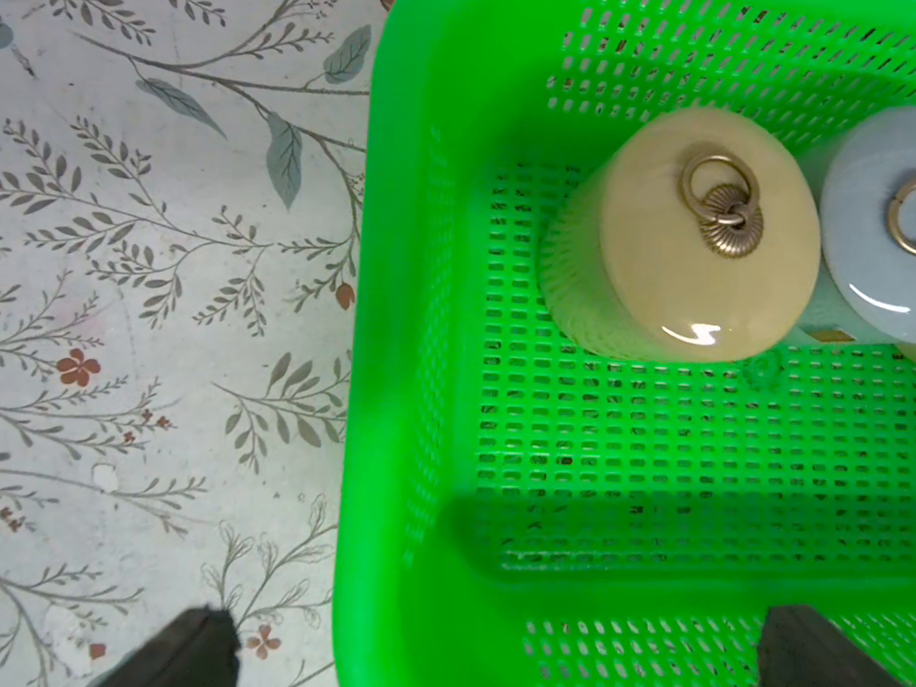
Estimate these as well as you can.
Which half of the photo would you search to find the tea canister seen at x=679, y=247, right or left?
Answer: right
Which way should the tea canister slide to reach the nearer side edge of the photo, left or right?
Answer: right
